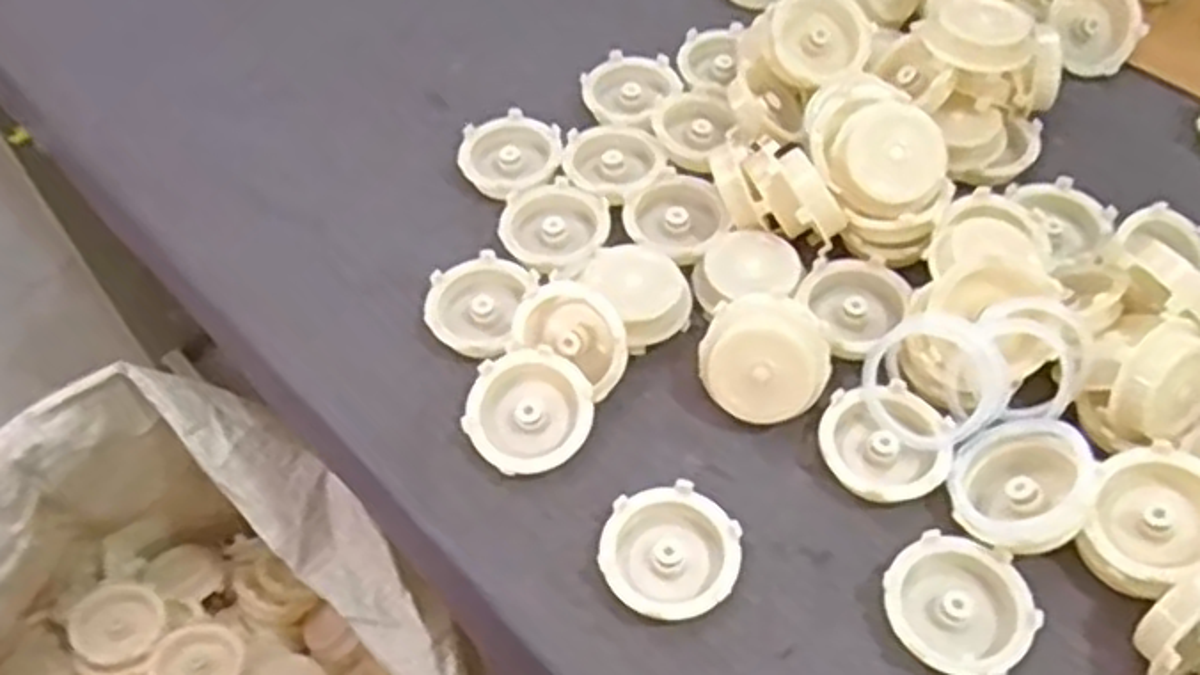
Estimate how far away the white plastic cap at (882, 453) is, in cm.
46.5
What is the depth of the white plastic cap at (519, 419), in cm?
47.7
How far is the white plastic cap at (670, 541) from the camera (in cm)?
44.1
